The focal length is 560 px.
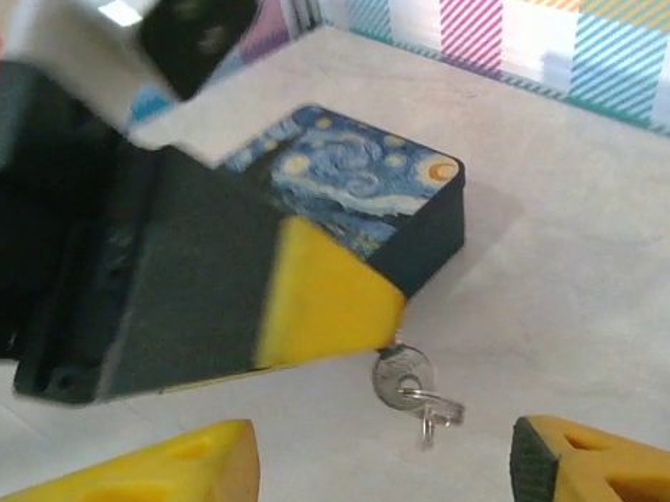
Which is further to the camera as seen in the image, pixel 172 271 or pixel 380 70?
pixel 380 70

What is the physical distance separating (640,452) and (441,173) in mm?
330

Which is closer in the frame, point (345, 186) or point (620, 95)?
point (345, 186)

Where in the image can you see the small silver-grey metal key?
[403, 379]

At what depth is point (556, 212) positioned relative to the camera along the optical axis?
44.5cm

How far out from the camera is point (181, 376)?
0.121 meters

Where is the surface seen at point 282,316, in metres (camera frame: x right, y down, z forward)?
(-0.011, 0.014, 0.121)

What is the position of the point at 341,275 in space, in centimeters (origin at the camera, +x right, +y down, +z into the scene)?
(0.2, 0.6, 13.0)

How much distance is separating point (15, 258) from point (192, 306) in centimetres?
3.6

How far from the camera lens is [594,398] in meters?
0.332

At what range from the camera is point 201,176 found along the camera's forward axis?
0.128 meters

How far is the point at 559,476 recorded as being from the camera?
0.070 m

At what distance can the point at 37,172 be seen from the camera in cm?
11.7

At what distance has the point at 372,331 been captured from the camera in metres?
0.136

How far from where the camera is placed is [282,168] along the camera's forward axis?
43.1 centimetres

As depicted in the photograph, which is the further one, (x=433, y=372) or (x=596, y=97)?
(x=596, y=97)

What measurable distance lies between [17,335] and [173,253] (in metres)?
0.041

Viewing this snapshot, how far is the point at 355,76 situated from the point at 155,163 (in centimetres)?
56.5
